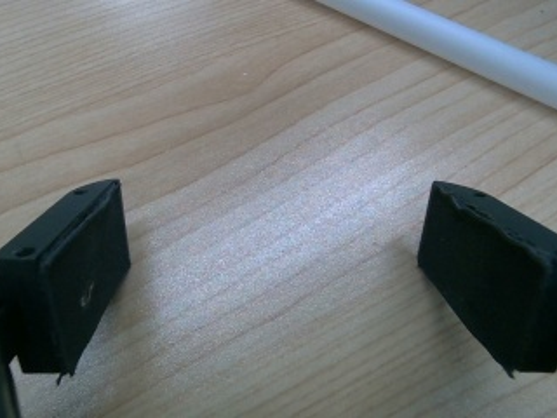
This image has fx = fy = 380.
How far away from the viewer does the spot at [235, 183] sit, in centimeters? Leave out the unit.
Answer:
11.3
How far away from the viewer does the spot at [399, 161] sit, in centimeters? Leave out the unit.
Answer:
12.1
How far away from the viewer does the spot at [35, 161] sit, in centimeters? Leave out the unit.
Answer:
11.0
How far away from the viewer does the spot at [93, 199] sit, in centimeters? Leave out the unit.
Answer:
7.4
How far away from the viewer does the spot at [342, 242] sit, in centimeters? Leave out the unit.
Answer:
10.7
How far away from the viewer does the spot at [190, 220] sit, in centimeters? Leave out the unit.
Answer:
10.7
